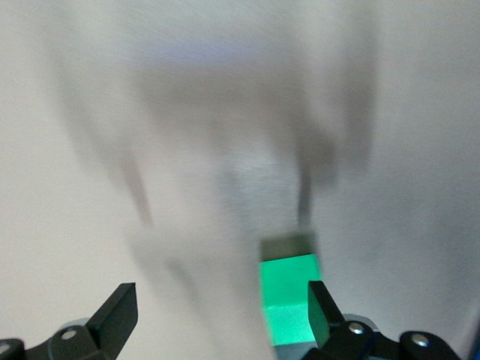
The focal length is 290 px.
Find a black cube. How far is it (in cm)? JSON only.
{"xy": [286, 244], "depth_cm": 17.6}
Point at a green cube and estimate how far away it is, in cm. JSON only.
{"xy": [289, 296], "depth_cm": 15.8}
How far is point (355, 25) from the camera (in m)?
0.12
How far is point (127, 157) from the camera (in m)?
0.15
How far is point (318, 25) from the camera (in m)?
0.12
